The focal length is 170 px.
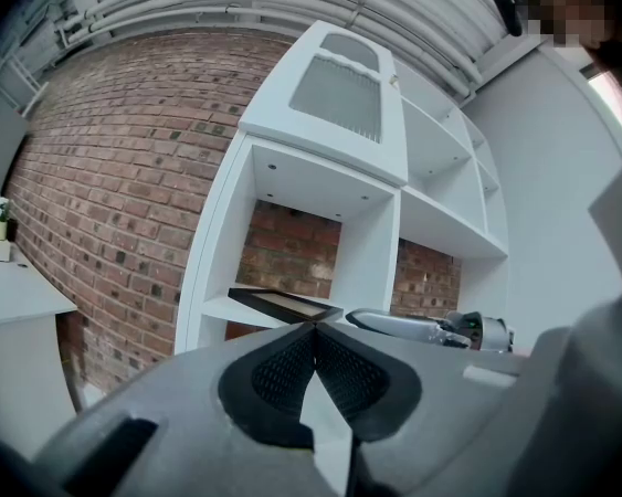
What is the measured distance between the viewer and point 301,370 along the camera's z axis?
0.09 m

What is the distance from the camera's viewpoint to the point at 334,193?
1.063ft

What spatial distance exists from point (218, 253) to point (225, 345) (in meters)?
0.16

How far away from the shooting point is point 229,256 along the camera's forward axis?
27.2 cm

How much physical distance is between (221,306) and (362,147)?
314 mm

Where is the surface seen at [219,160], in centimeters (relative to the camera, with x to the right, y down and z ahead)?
(-31.0, -29.4, 48.1)

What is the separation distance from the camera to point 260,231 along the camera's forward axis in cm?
50.0

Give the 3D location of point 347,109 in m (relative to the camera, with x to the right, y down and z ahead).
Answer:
(0.068, -0.261, 0.254)

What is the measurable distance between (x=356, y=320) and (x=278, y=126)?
271mm

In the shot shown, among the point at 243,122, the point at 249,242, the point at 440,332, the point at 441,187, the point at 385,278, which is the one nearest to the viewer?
the point at 440,332

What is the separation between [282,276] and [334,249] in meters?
0.19

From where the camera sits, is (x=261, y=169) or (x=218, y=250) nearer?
(x=218, y=250)

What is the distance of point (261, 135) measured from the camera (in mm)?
217

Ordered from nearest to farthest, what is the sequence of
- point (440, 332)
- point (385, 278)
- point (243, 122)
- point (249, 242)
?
point (440, 332) → point (243, 122) → point (385, 278) → point (249, 242)

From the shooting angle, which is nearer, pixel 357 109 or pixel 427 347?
pixel 427 347

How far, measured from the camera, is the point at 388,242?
0.878 feet

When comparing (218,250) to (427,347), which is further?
(218,250)

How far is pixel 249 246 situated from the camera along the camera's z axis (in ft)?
1.60

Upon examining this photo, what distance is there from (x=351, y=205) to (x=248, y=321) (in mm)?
304

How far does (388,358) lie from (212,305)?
19.7 cm

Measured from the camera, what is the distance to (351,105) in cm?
25.8

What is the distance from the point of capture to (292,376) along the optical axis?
81 mm

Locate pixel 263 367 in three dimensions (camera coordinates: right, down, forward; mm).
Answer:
(-20, 51, 62)
